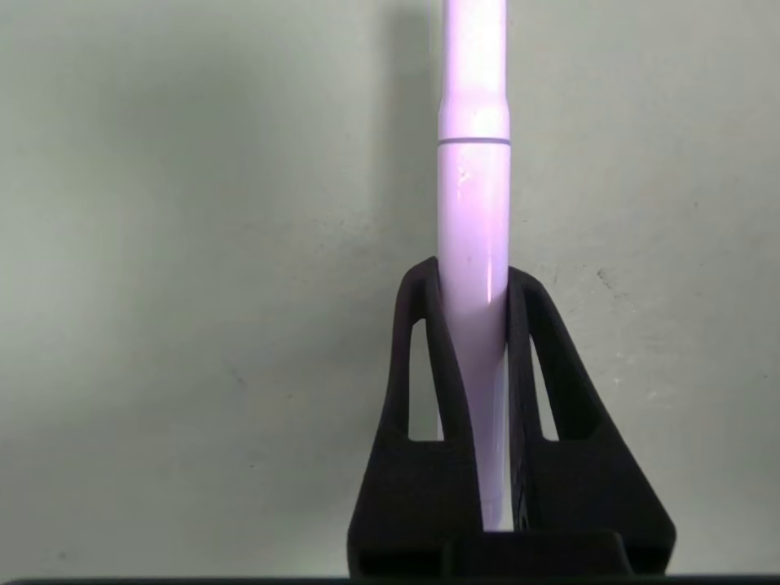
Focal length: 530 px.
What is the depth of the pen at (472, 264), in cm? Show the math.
Physical size: about 1.9 cm
Edges: (439, 264), (508, 264)
Size in the image = 508 - 439 = 69 px
Depth = focal length * physical size / size in the image = 530 * 1.9 / 69 = 14.6 cm
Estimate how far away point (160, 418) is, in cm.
15.6
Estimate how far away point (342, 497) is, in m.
0.157
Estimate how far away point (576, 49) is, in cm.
14.7
